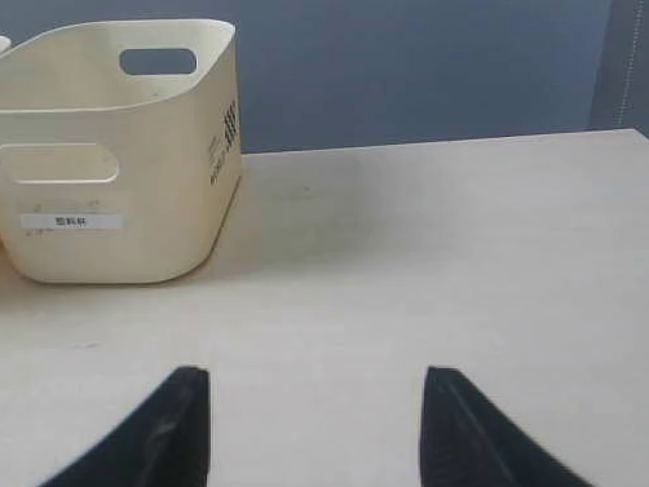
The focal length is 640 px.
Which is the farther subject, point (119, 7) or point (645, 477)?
point (119, 7)

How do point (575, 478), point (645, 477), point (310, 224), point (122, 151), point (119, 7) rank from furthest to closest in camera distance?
point (119, 7), point (310, 224), point (122, 151), point (645, 477), point (575, 478)

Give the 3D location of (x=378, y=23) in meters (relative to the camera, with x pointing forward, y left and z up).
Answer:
(0.901, -0.076, 0.310)

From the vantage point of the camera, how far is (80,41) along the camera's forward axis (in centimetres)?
59.9

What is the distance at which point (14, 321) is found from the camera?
45.2 cm

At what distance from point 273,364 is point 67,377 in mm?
128

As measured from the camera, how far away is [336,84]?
944 mm

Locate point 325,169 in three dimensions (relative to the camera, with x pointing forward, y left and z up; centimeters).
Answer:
(63.6, -0.1, 7.4)

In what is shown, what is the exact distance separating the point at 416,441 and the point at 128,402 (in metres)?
0.17

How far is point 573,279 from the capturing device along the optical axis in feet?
1.50

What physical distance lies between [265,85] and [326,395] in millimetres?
660

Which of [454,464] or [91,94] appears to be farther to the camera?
[91,94]

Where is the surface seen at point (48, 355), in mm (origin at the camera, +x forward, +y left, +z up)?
(418, 180, -73)

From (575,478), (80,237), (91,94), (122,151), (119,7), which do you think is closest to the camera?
(575,478)

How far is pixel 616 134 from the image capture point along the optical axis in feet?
2.20

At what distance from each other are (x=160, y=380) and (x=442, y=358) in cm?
17.4

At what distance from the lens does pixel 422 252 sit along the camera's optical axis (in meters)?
0.50

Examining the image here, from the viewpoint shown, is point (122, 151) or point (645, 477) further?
point (122, 151)

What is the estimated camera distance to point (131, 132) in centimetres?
40.2

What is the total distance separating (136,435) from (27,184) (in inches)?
15.08

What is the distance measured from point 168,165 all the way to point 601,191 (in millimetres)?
376

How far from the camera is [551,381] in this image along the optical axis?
37.5cm

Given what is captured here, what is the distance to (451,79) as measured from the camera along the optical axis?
943 mm
